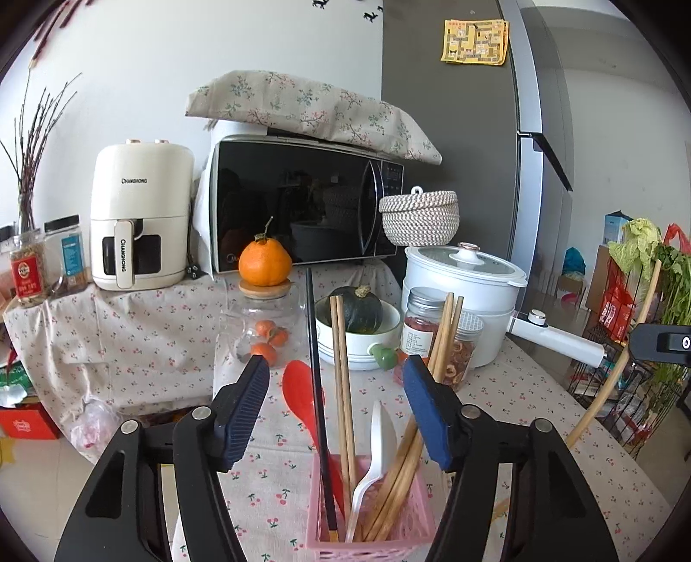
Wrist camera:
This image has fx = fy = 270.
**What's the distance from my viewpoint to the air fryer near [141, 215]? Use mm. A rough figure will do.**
373

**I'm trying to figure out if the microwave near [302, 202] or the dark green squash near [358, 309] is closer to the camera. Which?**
dark green squash

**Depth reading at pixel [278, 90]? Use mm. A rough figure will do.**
370

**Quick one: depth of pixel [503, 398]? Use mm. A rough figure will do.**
345

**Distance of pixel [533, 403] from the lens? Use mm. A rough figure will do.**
321

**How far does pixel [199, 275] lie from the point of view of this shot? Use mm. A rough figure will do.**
512

